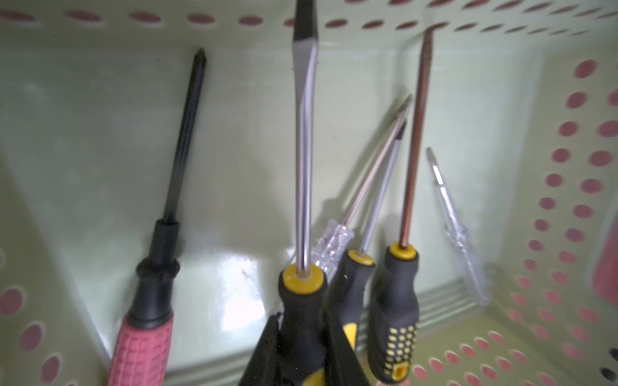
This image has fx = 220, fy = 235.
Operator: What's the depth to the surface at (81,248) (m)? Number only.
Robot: 0.091
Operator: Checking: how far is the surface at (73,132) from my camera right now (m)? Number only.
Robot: 0.080
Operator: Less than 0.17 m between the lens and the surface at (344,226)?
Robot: Yep.
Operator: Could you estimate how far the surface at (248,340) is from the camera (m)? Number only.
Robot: 0.129
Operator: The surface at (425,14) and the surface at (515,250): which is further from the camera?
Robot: surface at (515,250)
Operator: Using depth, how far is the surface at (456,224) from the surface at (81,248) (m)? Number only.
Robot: 0.204
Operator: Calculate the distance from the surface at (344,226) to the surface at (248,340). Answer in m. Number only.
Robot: 0.086
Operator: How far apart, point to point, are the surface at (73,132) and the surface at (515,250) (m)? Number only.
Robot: 0.266
